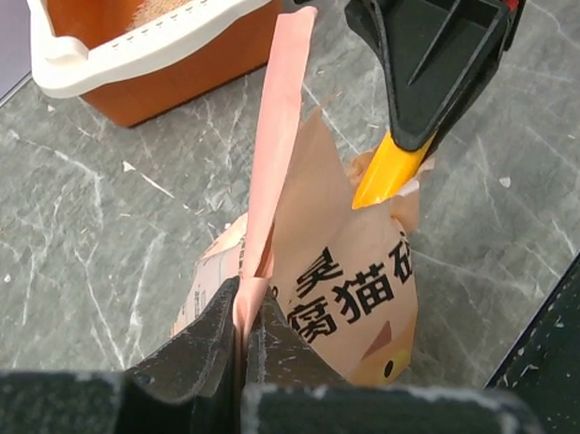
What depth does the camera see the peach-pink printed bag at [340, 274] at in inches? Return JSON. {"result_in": 7.6}
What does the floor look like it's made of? Grey marble-look tile or stone
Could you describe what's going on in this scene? A black gripper at the bottom of the view is pinching the top of a peach-coloured bag printed with black Chinese characters. Another black tool with a yellow part reaches in from the upper right and touches the bag's other side. Behind them, an orange-brown container with a white rim sits on a grey veined floor.
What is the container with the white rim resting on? The grey veined floor
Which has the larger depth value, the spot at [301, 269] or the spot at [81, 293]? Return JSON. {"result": "spot at [81, 293]"}
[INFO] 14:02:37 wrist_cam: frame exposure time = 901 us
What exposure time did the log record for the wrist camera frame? 901 us
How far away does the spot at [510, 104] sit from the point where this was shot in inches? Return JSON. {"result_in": 17.1}
